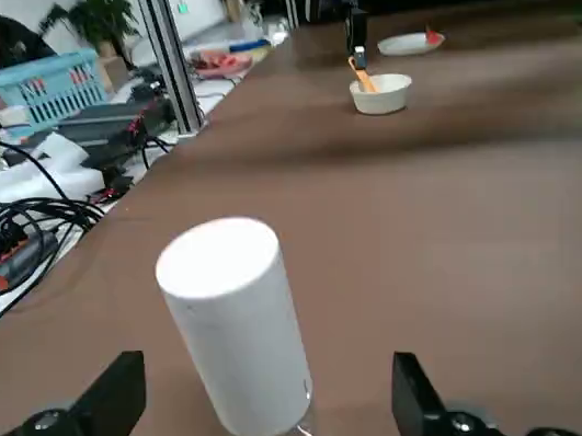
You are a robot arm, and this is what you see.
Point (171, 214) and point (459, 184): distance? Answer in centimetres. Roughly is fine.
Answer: 40 centimeters
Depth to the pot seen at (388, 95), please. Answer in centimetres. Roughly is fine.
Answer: 78 centimeters
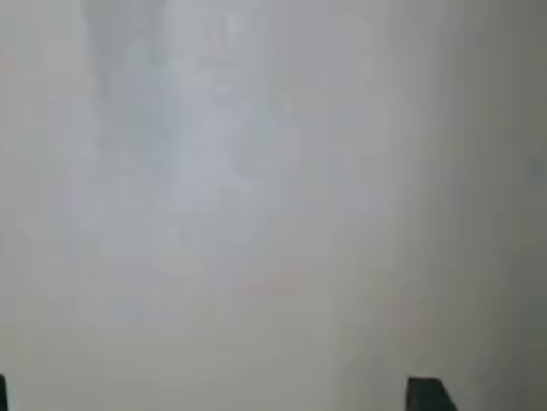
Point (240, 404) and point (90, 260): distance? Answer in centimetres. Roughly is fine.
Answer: 18 centimeters
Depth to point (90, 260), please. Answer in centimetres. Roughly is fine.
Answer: 57 centimeters
